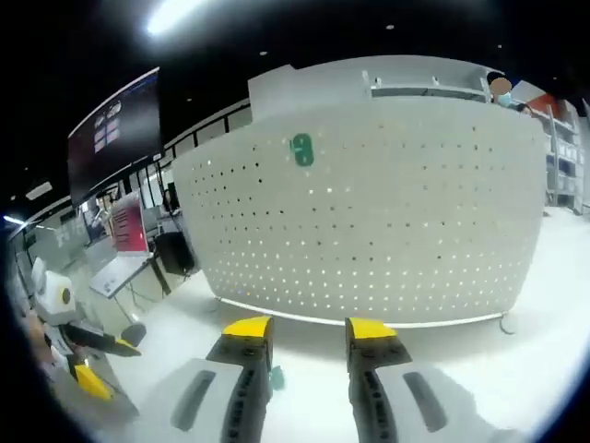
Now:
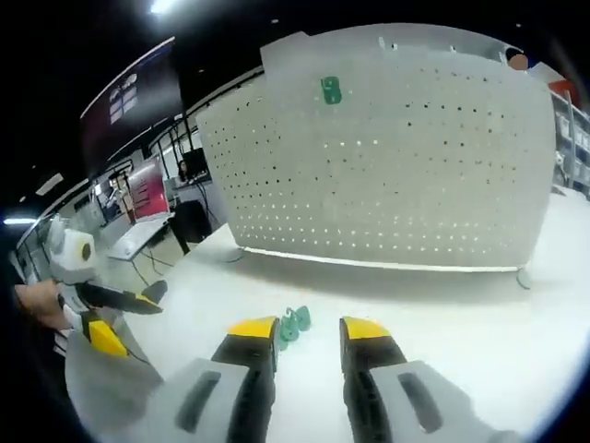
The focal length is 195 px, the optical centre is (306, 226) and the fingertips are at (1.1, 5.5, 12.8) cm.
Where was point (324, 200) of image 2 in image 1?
[303, 251]
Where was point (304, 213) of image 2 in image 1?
[284, 264]
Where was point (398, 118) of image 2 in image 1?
[377, 165]
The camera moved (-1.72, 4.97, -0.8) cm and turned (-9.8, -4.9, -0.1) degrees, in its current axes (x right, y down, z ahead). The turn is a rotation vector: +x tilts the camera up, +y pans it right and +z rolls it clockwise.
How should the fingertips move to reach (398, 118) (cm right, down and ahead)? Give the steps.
Match in image 1: (377, 165)
Lens distortion: too large to triangulate
Depth by eye ≈ 21.4 cm
Right of the camera ≈ 12.5 cm
Down from the camera ≈ -14.7 cm
Offset = (right, down, depth) − fingertips = (12.5, -14.7, 21.4) − (1.1, 5.5, 12.8) = (11.4, -20.2, 8.6) cm
If I closed now, would that point be between the fingertips? no
